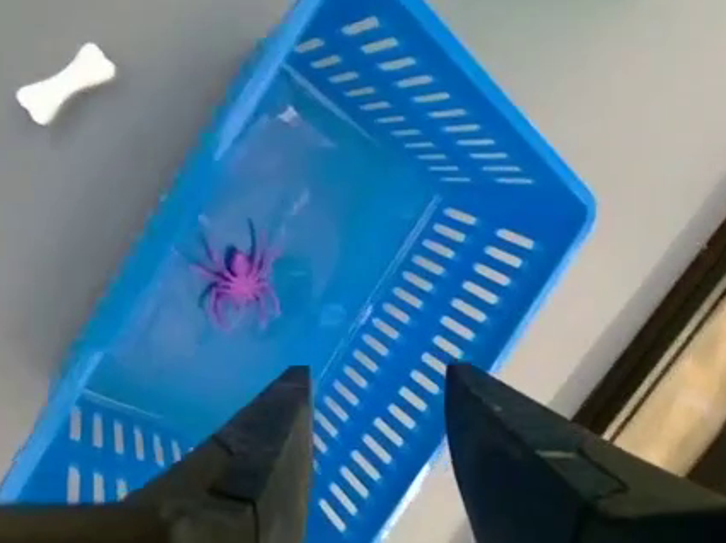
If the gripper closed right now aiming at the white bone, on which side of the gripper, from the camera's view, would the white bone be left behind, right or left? left
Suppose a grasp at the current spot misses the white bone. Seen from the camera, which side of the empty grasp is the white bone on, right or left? left
